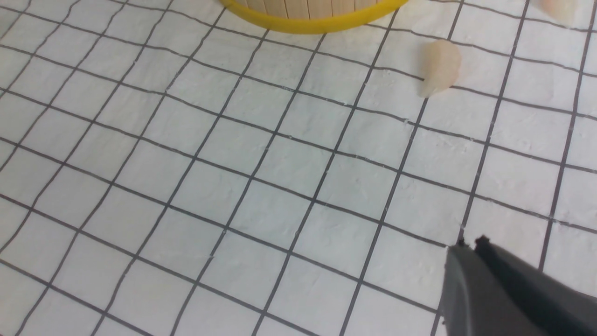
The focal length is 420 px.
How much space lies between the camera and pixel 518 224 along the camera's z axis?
0.889 ft

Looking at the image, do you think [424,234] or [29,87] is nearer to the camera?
[424,234]

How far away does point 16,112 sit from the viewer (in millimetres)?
369

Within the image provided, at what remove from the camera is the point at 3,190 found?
1.095 feet

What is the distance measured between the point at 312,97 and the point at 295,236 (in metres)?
0.116

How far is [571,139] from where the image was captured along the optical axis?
29.2cm

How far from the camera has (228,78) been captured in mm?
356

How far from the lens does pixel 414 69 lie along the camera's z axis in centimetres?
33.6

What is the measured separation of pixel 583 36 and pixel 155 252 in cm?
36.0

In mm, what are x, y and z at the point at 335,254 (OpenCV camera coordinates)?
(18, 52, 278)

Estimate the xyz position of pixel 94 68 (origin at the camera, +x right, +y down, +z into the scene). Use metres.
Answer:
(-0.190, -0.096, 0.380)

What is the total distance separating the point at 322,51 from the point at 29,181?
0.841 feet

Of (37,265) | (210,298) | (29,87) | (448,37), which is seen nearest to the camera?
(210,298)

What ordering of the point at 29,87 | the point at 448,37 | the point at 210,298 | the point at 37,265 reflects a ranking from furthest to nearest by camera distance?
1. the point at 29,87
2. the point at 448,37
3. the point at 37,265
4. the point at 210,298

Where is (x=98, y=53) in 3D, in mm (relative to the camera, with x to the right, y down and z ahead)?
(-191, -112, 389)

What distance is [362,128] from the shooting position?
318 mm

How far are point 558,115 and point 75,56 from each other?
0.406 m

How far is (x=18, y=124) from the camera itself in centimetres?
36.2

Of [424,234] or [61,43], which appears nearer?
[424,234]

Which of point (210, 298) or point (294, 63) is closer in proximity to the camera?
point (210, 298)

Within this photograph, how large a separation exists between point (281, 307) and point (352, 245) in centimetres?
6.1

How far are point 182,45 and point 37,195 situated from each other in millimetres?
171

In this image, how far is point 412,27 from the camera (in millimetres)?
355
